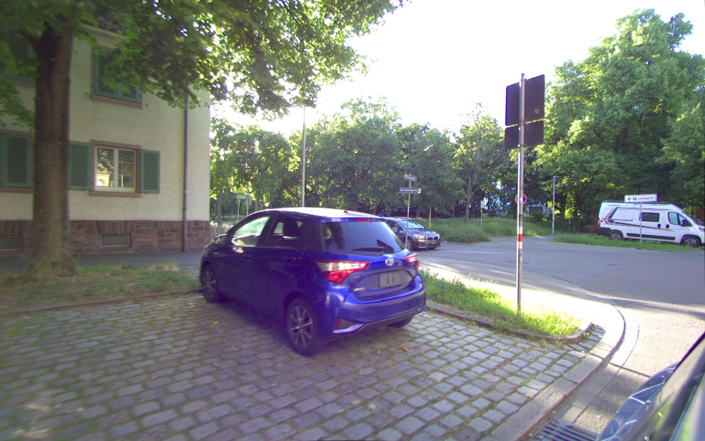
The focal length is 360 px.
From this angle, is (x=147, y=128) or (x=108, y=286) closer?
(x=108, y=286)

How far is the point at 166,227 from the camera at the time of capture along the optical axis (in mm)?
12182

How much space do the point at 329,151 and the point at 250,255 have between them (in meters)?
28.1

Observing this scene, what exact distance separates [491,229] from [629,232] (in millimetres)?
8509

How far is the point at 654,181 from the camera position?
2735 cm

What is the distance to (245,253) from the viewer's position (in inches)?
190

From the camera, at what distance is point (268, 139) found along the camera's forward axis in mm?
25350

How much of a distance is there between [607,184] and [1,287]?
33.7m

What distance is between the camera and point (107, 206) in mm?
11131

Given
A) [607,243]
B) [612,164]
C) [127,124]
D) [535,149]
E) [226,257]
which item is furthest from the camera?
[535,149]

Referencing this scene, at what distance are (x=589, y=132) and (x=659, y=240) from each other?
12538 millimetres

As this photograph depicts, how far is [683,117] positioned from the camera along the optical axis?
2213 centimetres

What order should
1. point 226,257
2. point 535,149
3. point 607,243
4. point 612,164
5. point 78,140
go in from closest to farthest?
1. point 226,257
2. point 78,140
3. point 607,243
4. point 612,164
5. point 535,149

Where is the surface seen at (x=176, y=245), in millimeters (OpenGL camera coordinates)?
(-5823, -948, -12406)

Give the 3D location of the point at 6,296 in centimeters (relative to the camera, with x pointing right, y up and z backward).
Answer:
(-505, -113, -539)

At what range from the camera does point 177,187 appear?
12443 mm

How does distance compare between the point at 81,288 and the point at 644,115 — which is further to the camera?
the point at 644,115

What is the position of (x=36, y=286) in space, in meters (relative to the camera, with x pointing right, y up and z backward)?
(-4.98, -1.09, -5.84)

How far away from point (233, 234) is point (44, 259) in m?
3.75

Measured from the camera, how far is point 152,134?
39.2 feet

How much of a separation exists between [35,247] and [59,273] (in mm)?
583

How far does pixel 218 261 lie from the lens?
17.7ft

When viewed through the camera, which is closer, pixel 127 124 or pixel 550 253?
pixel 127 124
